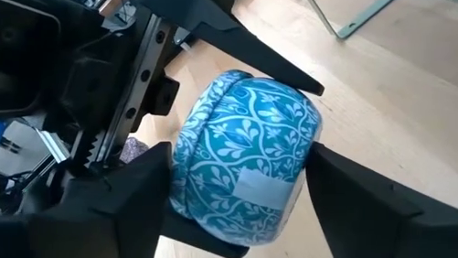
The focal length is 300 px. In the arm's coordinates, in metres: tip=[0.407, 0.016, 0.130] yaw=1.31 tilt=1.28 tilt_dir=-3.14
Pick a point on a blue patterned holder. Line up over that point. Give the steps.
Blue patterned holder: at (250, 131)
Going straight down, the gripper lands at: (242, 156)
Offset right in the image ≈ 0.012 m
Offset up in the image ≈ -0.003 m
Image right, in the arm's axes = (cos(yaw), sin(yaw)) = (cos(1.31), sin(1.31)) = (0.258, 0.966)
Image up, in the arm's axes = (-sin(yaw), cos(yaw)) = (-0.966, 0.258)
Move = offset right · image right + offset up · image up = 0.012 · (0.258, 0.966) + (-0.003) · (-0.966, 0.258) = (0.006, 0.011) m
New position = tip + move = (0.407, 0.016) + (0.006, 0.011) = (0.413, 0.027) m
Distance to move = √(0.006² + 0.011²) = 0.013 m
Lined up to begin with (within 0.02 m)? 0.013 < 0.02, so yes
